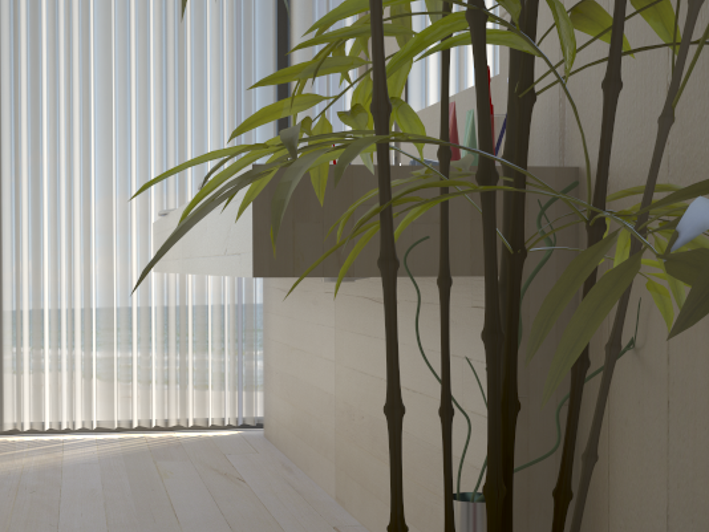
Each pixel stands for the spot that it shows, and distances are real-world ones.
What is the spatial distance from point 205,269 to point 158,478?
1.12m

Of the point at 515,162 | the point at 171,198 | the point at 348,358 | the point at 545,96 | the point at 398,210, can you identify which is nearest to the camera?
the point at 515,162

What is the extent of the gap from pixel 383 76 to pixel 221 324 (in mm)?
3647

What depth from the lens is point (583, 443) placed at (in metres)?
1.91

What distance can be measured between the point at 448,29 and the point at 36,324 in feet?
11.7

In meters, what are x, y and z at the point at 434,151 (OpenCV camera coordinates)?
(0.18, -0.26, 2.68)

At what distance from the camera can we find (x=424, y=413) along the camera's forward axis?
2300mm

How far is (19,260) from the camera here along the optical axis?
13.5 feet

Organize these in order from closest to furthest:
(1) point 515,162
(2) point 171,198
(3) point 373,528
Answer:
(1) point 515,162, (3) point 373,528, (2) point 171,198

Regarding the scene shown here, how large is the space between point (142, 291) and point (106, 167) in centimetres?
47

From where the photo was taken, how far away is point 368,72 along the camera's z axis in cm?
88

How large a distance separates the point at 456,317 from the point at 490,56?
561 millimetres

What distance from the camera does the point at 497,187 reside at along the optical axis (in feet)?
2.41

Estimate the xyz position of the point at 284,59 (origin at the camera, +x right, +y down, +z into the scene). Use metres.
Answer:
(-0.26, -0.78, 4.45)

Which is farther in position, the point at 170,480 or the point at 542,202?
the point at 170,480

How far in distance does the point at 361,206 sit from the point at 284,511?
1314 millimetres

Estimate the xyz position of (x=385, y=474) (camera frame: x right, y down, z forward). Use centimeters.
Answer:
(7, 46, 258)

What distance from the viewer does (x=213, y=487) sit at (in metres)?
3.25

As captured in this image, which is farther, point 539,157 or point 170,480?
point 170,480

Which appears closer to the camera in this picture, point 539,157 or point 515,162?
point 515,162

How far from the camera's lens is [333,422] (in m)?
3.09

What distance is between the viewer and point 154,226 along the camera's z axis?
160 inches

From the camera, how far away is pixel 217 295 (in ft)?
14.1
